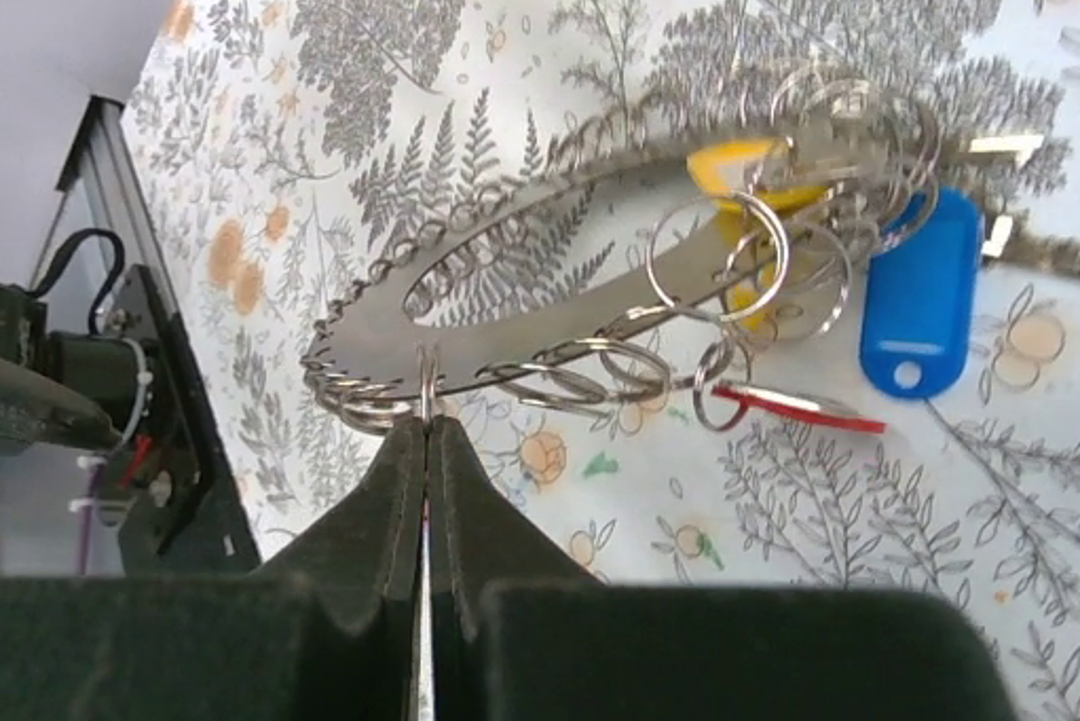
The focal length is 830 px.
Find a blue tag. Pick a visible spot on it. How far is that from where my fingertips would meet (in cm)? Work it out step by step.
Where the fingertips would meet: at (428, 437), depth ≈ 14.9 cm
Blue tag: at (922, 284), depth ≈ 18.2 cm
Forward = object depth − fingertip depth = 18.2 − 14.9 = 3.3 cm
Right of the fingertips ≈ 10.9 cm
Down from the fingertips ≈ -2.9 cm
Distance = √(forward² + right² + down²) = √(3.3² + 10.9² + (-2.9)²) = 11.8 cm
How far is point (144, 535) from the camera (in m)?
0.48
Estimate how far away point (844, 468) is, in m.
0.19
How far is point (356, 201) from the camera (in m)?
0.37
